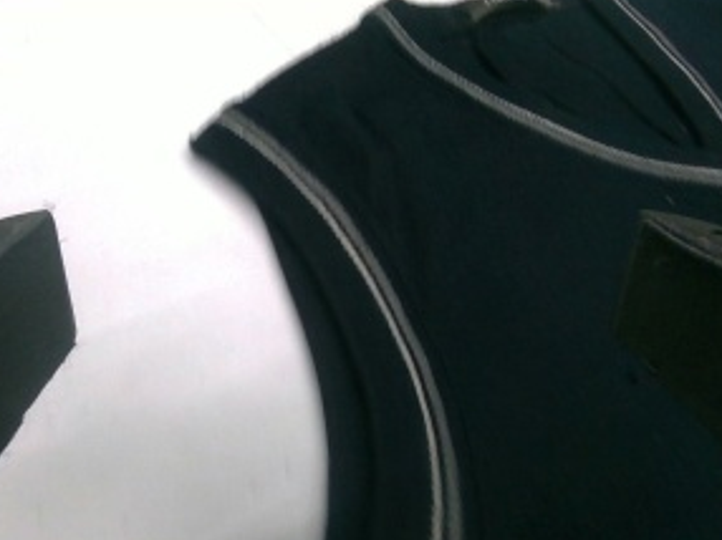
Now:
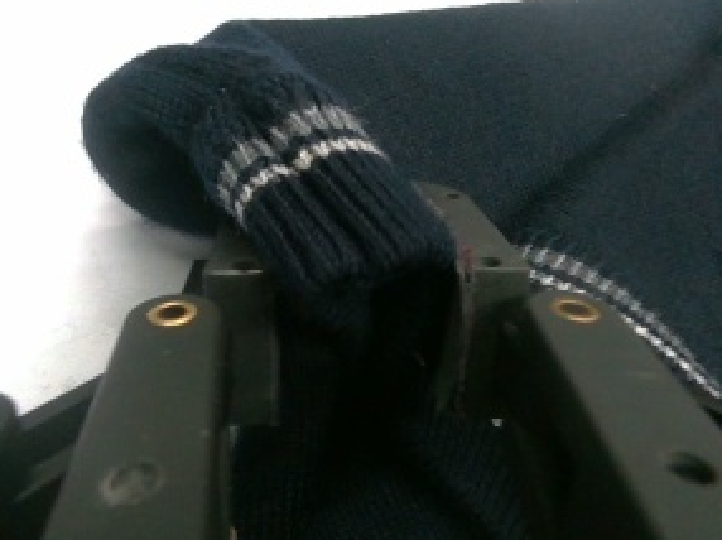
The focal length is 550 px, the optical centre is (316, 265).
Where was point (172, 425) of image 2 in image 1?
on the gripper
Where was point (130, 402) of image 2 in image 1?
on the gripper
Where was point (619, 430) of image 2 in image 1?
on the gripper
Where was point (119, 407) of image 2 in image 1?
on the gripper
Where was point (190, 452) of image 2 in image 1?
on the gripper
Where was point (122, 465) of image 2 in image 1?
on the gripper
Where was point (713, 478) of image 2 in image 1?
on the gripper
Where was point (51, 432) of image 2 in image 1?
on the gripper
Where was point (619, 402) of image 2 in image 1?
on the gripper
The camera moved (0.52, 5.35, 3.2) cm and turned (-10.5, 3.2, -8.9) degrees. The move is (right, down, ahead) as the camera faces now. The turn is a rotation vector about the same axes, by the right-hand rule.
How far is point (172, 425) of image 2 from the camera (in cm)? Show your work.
In image 1: it moves with the camera, so can't triangulate
Estimated depth ≈ 5.5 cm
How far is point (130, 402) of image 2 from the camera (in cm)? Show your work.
In image 1: it moves with the camera, so can't triangulate
Estimated depth ≈ 5.8 cm
